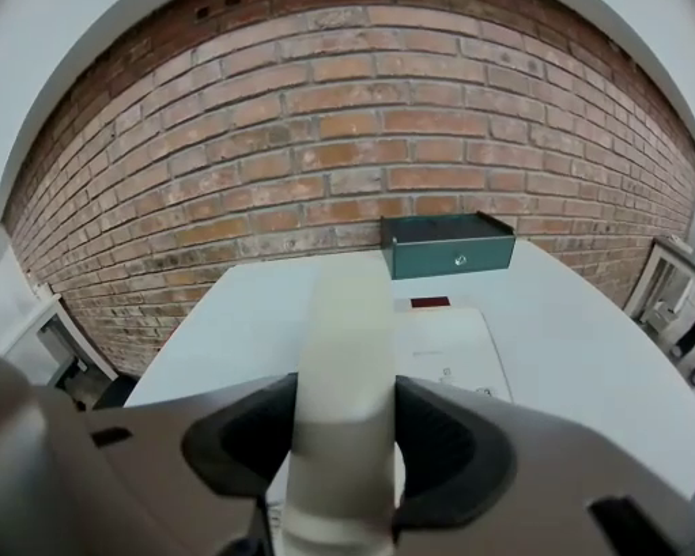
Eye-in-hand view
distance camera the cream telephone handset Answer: 8.4 centimetres from the camera.
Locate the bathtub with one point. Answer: I'd need a view that shows the bathtub, and this one doesn't.
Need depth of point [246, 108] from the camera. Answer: Roughly 32.5 centimetres.
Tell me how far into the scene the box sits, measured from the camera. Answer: 32.7 centimetres or so.
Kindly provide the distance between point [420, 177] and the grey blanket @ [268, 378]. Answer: I can't tell, because I don't see any grey blanket.
